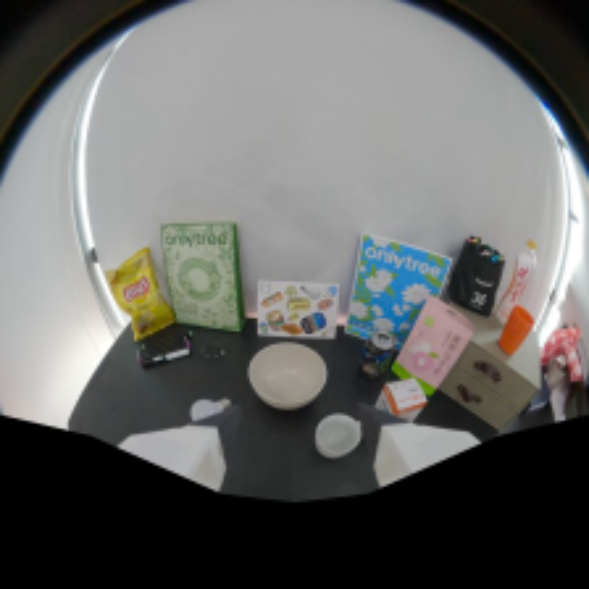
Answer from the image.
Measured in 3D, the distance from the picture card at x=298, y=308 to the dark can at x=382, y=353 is 24.2 centimetres.
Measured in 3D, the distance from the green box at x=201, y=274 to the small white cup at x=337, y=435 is 46.8 centimetres.
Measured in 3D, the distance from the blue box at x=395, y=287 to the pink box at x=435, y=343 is 15.5 centimetres.
